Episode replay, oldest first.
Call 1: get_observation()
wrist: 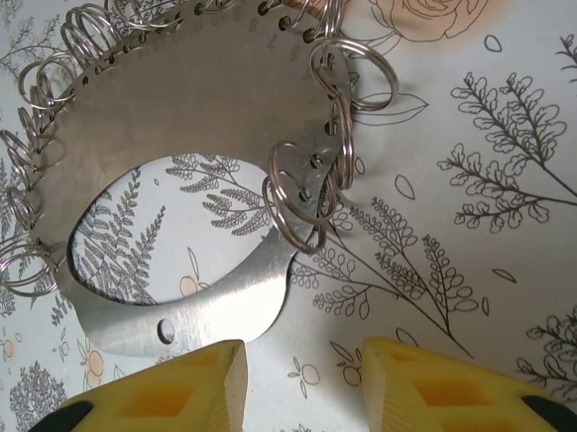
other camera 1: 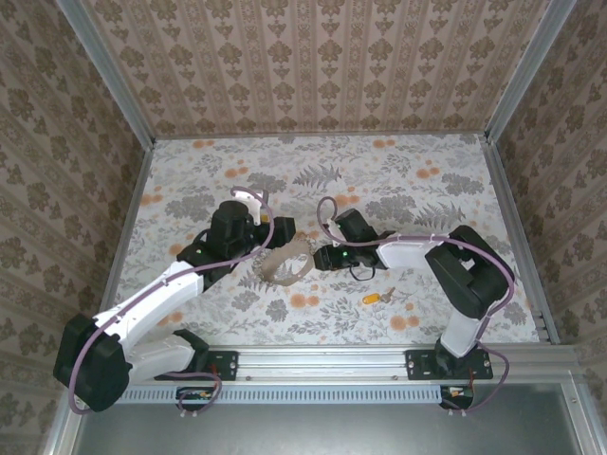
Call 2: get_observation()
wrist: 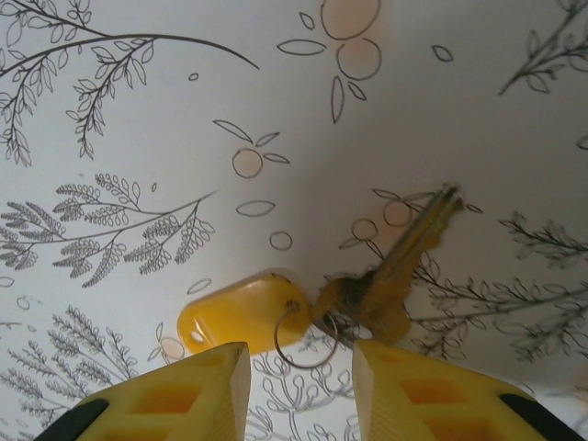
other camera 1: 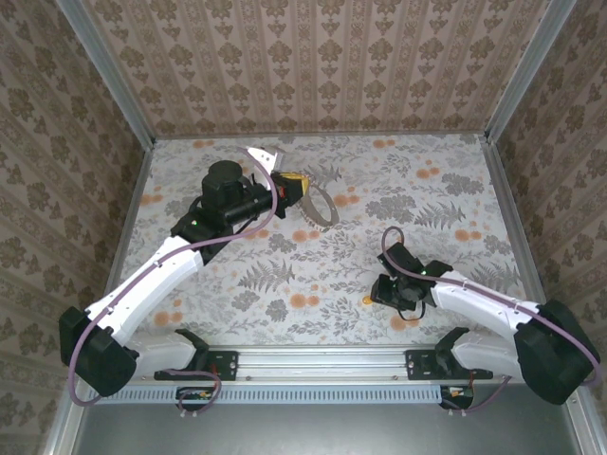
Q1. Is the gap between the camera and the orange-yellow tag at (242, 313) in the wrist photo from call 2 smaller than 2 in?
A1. no

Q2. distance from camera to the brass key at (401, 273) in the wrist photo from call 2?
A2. 4 in

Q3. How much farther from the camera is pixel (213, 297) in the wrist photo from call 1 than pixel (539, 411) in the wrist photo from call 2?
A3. 3 in

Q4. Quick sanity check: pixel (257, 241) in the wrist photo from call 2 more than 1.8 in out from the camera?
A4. yes

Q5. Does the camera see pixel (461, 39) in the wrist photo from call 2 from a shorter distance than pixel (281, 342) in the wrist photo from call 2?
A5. yes

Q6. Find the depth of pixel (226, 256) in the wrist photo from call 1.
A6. 5 in

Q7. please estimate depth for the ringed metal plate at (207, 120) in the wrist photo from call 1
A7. 5 in

